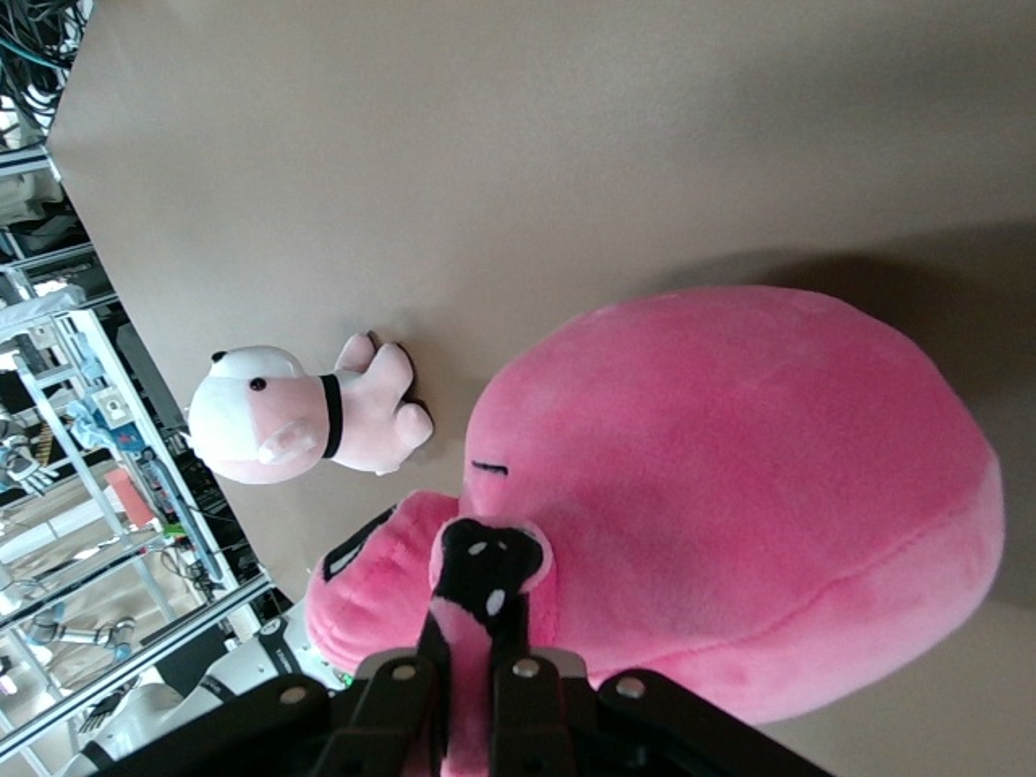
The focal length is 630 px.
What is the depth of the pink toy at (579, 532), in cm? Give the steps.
Physical size ≈ 20.6 cm
Edge pixels: (311, 581), (994, 457)
Size in the image = √((994 - 311)² + (581 - 457)²) = 694 px
Depth = focal length × physical size / size in the image = 630 × 20.6 / 694 = 18.7 cm
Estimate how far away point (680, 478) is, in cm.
17.6
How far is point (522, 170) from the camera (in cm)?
34.8
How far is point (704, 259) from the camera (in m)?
0.288
